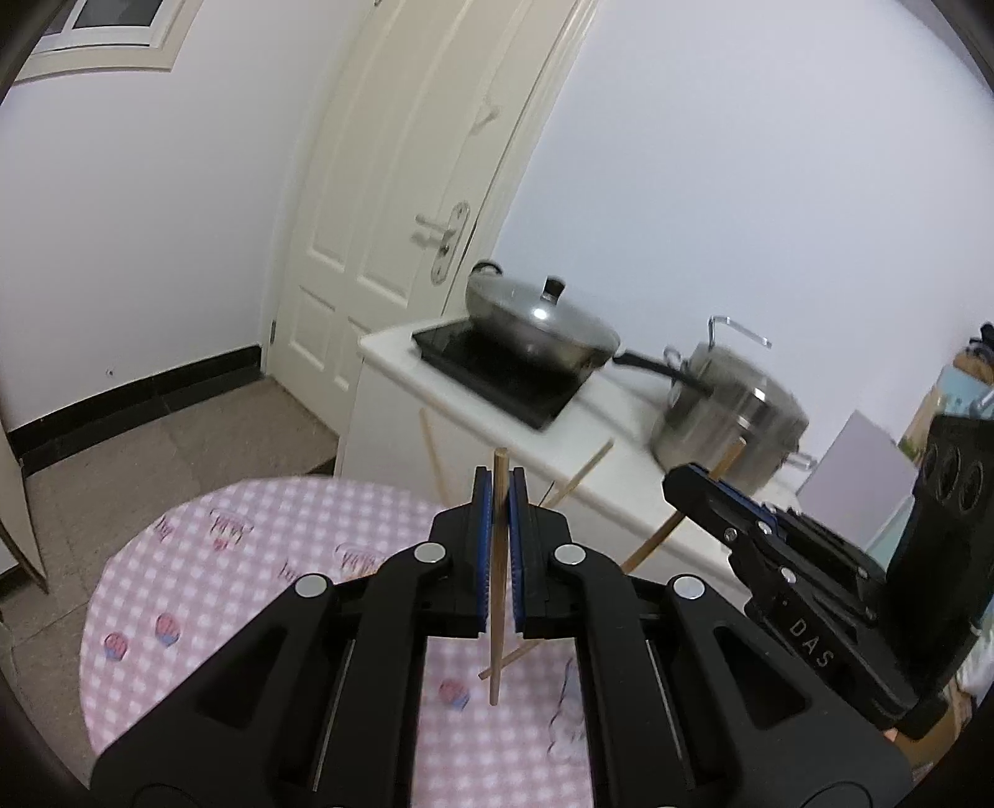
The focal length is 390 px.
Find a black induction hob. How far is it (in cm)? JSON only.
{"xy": [529, 391], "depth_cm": 63.4}
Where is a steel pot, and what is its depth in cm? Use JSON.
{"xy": [747, 405], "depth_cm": 53.2}
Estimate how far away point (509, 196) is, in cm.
93.2
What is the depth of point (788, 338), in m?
0.735
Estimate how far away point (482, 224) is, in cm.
98.4
